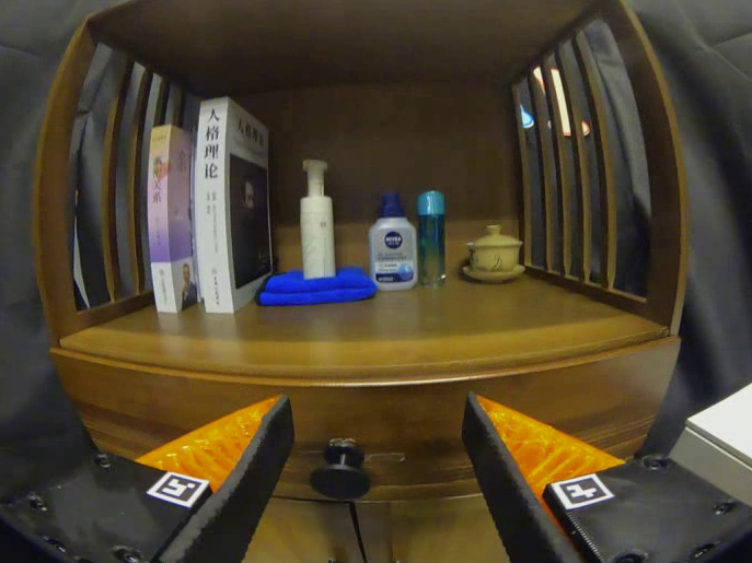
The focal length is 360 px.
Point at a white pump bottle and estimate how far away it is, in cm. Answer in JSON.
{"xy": [319, 231], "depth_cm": 45.2}
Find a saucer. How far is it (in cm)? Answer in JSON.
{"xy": [494, 277], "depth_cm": 47.0}
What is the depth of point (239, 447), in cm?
9.7
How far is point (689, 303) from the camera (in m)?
0.72
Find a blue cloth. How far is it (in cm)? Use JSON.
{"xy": [289, 291], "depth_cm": 39.3}
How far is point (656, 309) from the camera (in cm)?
24.2
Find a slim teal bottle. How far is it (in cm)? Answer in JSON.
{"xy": [430, 200], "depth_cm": 46.2}
